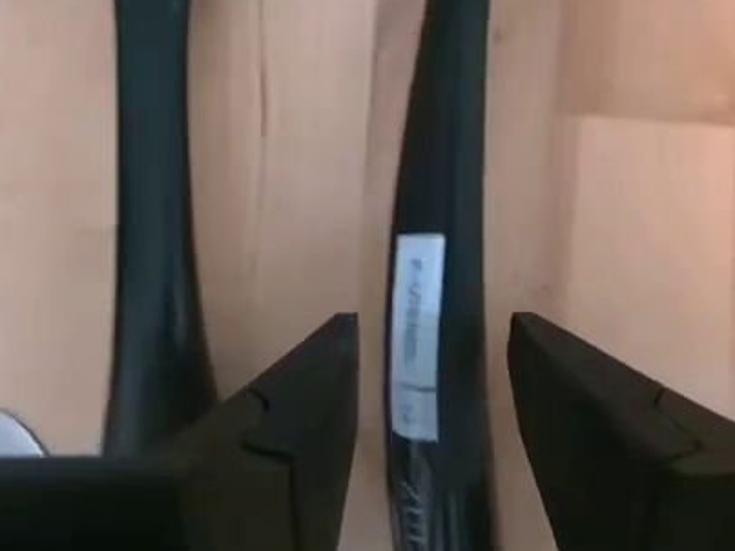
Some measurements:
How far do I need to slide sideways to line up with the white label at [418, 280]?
Left: 5 millimetres.
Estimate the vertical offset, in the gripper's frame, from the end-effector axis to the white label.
Up: 8 millimetres.
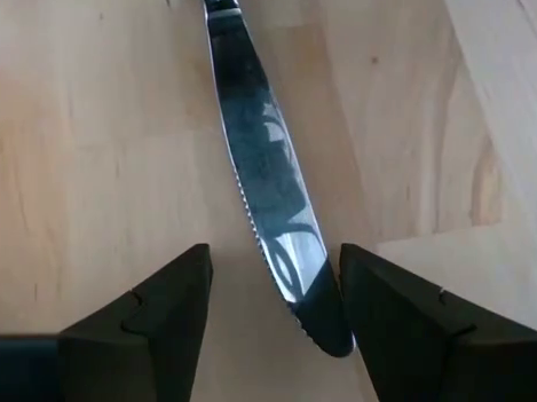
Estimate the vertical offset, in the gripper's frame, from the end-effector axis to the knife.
Up: 21 millimetres.
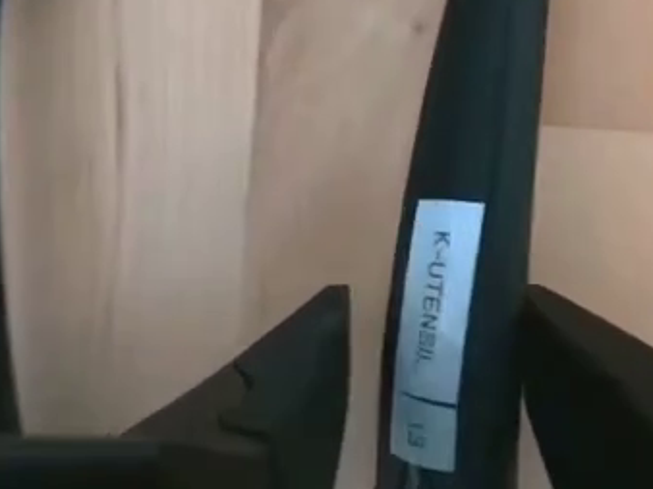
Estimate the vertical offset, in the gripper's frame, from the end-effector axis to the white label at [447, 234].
Up: 17 millimetres.
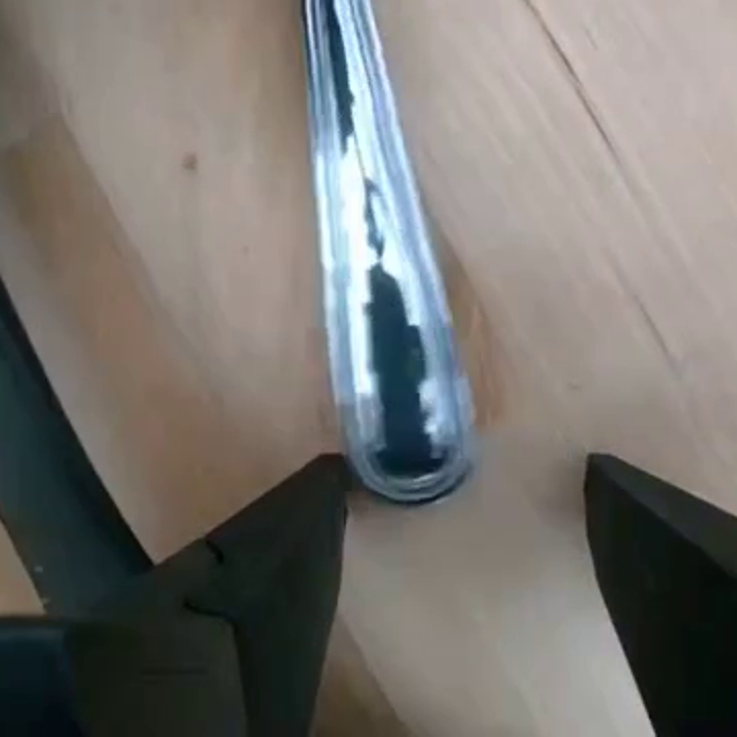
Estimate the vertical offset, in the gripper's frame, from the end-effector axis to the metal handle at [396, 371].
Up: 20 millimetres.
